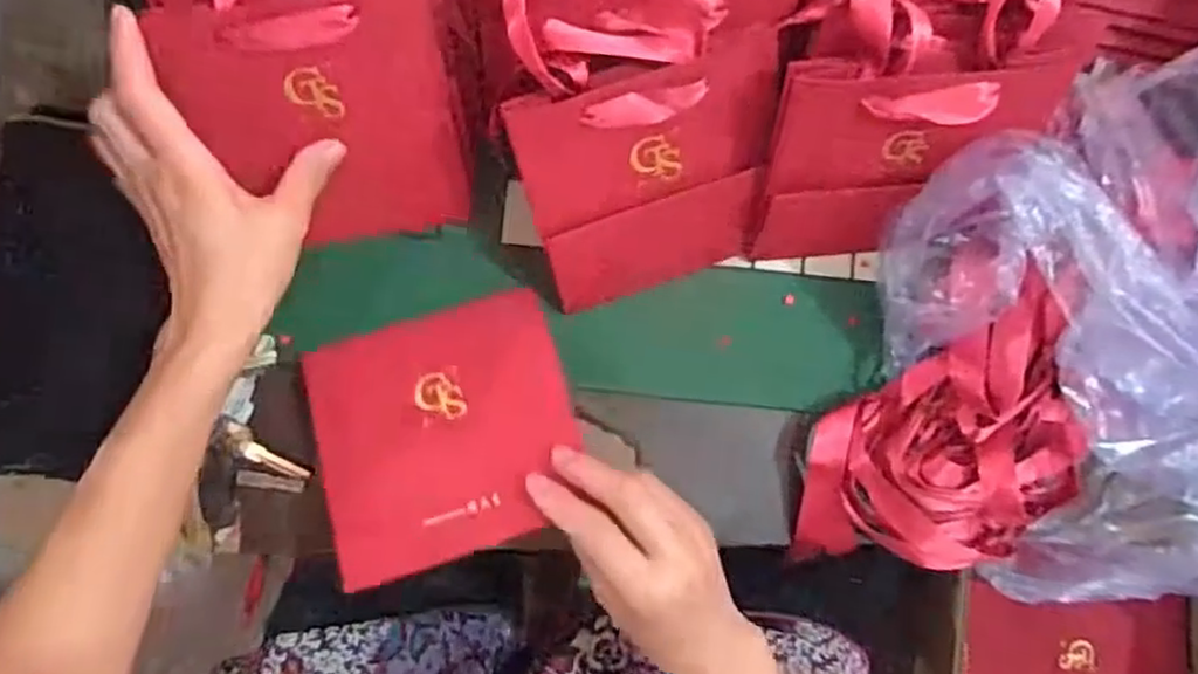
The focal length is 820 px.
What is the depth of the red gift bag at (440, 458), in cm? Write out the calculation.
Opposite edges: (319, 474), (570, 399)
Actual span ≈ 14.5 cm
Span in pixels = √((570 − 319)² + (474 − 399)²) = 262 px
Distance = focal length × actual span / span in pixels = 820 × 14.5 / 262 = 45.4 cm
